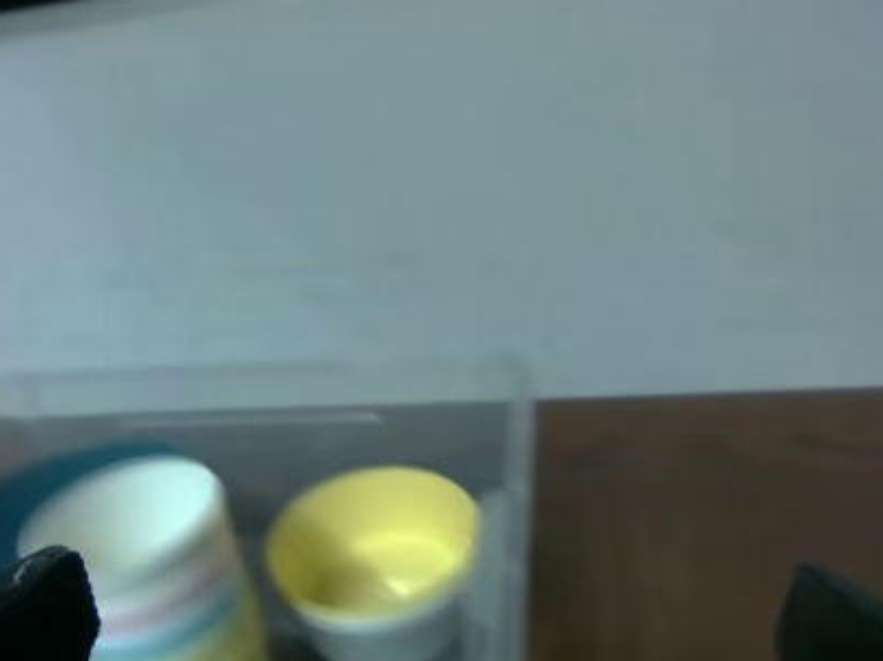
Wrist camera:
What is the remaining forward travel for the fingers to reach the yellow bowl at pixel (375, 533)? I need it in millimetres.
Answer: 279 mm
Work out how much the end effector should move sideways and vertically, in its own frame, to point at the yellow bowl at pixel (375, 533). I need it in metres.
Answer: left: 0.032 m, down: 0.208 m
